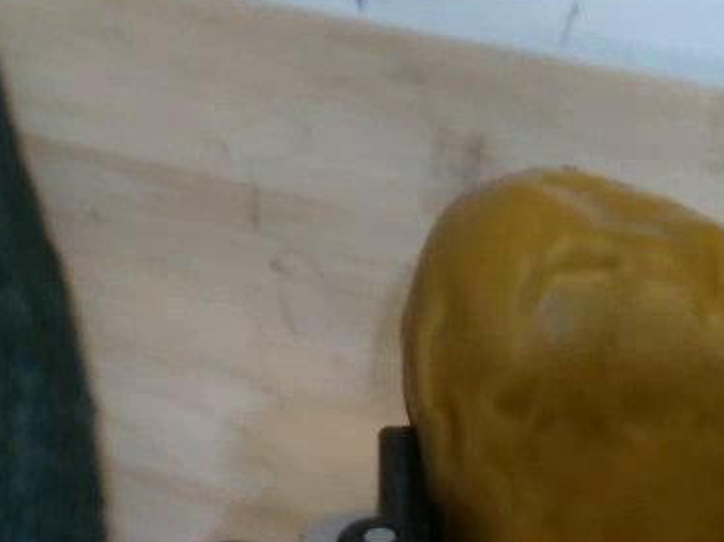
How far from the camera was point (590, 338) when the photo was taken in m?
0.145

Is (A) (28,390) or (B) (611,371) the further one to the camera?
(A) (28,390)

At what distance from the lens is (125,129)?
0.302 m

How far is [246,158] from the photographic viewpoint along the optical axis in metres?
0.297

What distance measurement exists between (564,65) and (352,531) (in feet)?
0.584

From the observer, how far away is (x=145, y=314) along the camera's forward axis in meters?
0.295

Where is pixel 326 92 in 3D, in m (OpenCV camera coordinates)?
(-0.009, -0.045, 0.297)

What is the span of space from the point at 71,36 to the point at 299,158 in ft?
0.225

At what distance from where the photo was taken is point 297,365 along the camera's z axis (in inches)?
11.39

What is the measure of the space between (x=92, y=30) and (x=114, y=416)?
10.0cm

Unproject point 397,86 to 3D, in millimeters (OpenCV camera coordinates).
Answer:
(9, -46, 295)

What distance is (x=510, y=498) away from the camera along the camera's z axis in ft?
0.482

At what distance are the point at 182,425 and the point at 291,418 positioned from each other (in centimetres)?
2.7

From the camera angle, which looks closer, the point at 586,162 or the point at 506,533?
the point at 506,533

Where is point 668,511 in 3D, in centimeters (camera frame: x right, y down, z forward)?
(3.8, 3.0, 14.6)

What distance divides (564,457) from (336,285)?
149mm

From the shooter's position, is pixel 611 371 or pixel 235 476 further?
pixel 235 476

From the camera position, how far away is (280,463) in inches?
11.29

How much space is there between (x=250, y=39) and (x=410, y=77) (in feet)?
0.139

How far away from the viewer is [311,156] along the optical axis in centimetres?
29.5

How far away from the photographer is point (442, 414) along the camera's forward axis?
15.3 centimetres
